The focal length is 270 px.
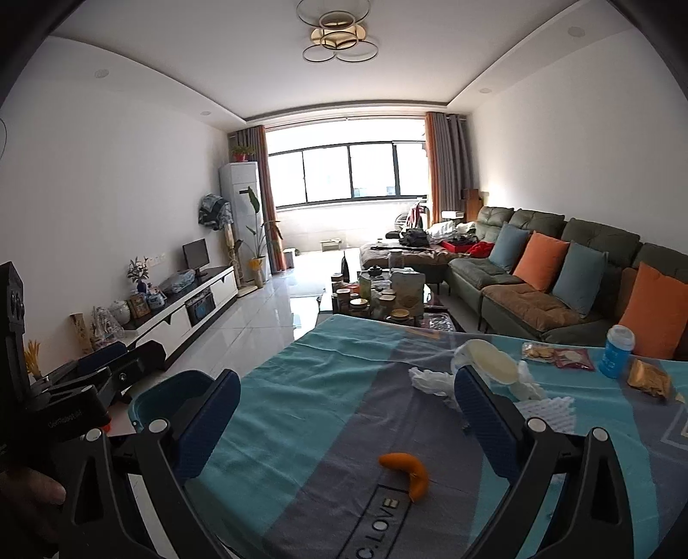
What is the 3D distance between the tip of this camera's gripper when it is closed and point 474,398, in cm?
6.4

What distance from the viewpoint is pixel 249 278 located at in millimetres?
3417

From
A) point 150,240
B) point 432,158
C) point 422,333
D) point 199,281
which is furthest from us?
point 432,158

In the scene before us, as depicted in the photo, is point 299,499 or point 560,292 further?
point 560,292

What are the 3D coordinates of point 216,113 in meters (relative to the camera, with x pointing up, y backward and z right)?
(2.269, -2.363, -1.599)

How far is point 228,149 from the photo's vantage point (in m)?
3.294

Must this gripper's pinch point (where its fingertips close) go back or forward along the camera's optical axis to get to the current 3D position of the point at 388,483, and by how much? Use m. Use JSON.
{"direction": "forward", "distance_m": 0.081}

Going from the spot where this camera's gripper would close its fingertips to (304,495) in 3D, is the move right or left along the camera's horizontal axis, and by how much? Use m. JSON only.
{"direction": "left", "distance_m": 0.042}

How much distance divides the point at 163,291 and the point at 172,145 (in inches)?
62.38

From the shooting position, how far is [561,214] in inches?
63.65

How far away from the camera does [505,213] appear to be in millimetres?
2284

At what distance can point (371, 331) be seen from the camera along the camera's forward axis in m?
0.516

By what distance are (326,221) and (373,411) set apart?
199.79 inches

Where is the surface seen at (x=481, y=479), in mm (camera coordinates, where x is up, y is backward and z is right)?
(-183, -194, 136)

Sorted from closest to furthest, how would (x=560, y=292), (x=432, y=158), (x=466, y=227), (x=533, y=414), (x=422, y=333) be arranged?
(x=533, y=414)
(x=422, y=333)
(x=560, y=292)
(x=466, y=227)
(x=432, y=158)

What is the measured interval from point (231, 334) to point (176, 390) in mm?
1807

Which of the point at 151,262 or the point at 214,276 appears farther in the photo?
the point at 214,276

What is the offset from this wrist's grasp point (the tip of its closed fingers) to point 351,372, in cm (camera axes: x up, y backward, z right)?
(-7.6, -25.9, 0.7)

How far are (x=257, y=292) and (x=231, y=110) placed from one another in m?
2.449

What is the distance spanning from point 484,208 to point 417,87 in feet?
5.681

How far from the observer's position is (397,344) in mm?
459

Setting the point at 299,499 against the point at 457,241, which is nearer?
the point at 299,499

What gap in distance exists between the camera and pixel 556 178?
158.7 cm

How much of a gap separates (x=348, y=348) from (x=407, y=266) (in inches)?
84.75

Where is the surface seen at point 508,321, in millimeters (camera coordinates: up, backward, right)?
(-140, -1336, 951)

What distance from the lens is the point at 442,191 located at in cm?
343.5

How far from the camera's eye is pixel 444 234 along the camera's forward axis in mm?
2881
